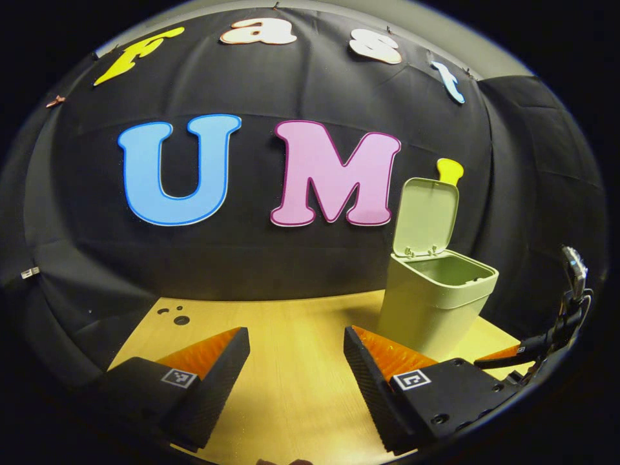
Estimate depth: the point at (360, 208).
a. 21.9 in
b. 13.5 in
a

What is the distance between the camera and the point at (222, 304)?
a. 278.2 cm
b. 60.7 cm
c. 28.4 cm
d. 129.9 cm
b

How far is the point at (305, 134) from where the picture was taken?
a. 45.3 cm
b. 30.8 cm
a

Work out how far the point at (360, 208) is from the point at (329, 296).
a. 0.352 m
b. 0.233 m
a

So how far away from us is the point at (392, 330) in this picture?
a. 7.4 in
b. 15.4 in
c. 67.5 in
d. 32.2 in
b

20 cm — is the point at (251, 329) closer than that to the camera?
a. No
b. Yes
a

